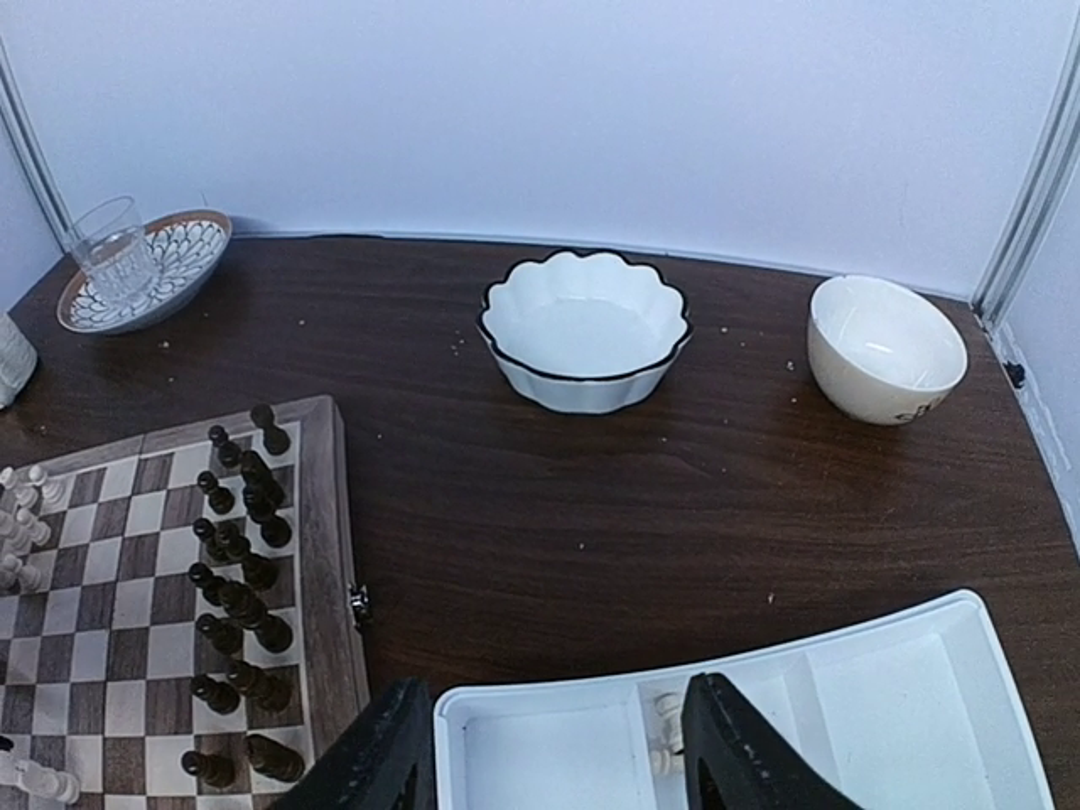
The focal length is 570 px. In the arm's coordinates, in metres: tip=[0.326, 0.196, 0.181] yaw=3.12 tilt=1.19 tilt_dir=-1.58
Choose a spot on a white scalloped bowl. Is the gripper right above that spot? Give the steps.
White scalloped bowl: pixel (583, 333)
Where the gripper would land: (572, 792)
Gap right in the picture ≈ 0.016 m
Gap up in the picture ≈ 0.296 m
Picture right, in the arm's axes = (cos(yaw), sin(yaw)) = (cos(3.12), sin(3.12)) = (-1.000, 0.022)
Picture up, in the arm's axes = (-sin(yaw), cos(yaw)) = (-0.022, -1.000)
Move = gap right · picture right + gap up · picture up = 0.016 · (-1.000, 0.022) + 0.296 · (-0.022, -1.000) = (-0.023, -0.296) m
Target = tip + move = (0.326, 0.196) + (-0.023, -0.296) = (0.303, -0.100) m
Distance to move = √((-0.023)² + (-0.296)²) = 0.297 m
Lined up (within 0.02 m)? 0.297 ≥ 0.02, so no
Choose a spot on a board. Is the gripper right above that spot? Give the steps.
Board: pixel (103, 650)
Where the gripper would land: (572, 792)
Gap right in the picture ≈ -0.248 m
Gap up in the picture ≈ 0.036 m
Picture right, in the arm's axes = (cos(yaw), sin(yaw)) = (cos(3.12), sin(3.12)) = (-1.000, 0.022)
Picture up, in the arm's axes = (-sin(yaw), cos(yaw)) = (-0.022, -1.000)
Move = gap right · picture right + gap up · picture up = -0.248 · (-1.000, 0.022) + 0.036 · (-0.022, -1.000) = (0.247, -0.041) m
Target = tip + move = (0.326, 0.196) + (0.247, -0.041) = (0.573, 0.155) m
Distance to move = √(0.247² + (-0.041)²) = 0.250 m
Lined up (within 0.02 m)? 0.250 ≥ 0.02, so no
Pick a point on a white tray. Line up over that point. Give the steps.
White tray: pixel (901, 707)
Where the gripper would land: (572, 792)
Gap right in the picture ≈ 0.170 m
Gap up in the picture ≈ 0.020 m
Picture right, in the arm's axes = (cos(yaw), sin(yaw)) = (cos(3.12), sin(3.12)) = (-1.000, 0.022)
Picture up, in the arm's axes = (-sin(yaw), cos(yaw)) = (-0.022, -1.000)
Move = gap right · picture right + gap up · picture up = 0.170 · (-1.000, 0.022) + 0.020 · (-0.022, -1.000) = (-0.170, -0.016) m
Target = tip + move = (0.326, 0.196) + (-0.170, -0.016) = (0.156, 0.180) m
Distance to move = √((-0.170)² + (-0.016)²) = 0.171 m
Lined up before moving (within 0.02 m)? 0.171 ≥ 0.02, so no
